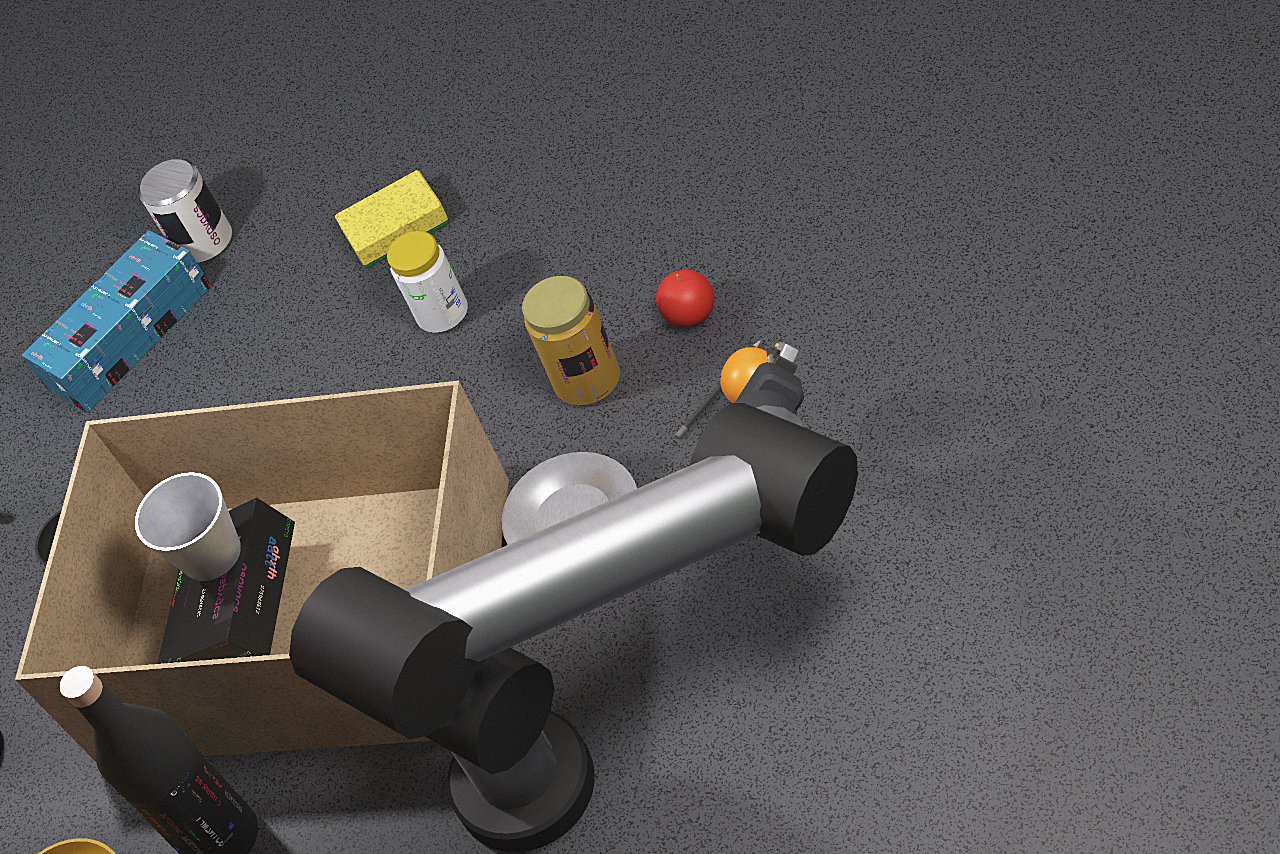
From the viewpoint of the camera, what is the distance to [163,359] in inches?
89.85

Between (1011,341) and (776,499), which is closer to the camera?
(776,499)

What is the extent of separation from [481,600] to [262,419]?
20.07 inches

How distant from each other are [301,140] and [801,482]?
106.1 centimetres

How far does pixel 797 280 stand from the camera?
6.966ft

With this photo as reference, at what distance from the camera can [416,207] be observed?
7.487 feet

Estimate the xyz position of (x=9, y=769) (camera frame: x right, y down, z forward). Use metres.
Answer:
(-0.635, 0.345, 1.986)

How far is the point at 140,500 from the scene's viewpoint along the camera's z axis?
2.098m

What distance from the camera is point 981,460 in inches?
75.91

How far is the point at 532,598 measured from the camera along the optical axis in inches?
62.28

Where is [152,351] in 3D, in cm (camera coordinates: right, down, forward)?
(-56.7, -8.8, 229.4)

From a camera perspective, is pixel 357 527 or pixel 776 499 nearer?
pixel 776 499

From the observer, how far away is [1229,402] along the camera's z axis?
190.0 cm

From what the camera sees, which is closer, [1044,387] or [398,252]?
[1044,387]

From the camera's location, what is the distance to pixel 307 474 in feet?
6.753

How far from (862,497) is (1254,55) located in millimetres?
695

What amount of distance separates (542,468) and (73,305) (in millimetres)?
631
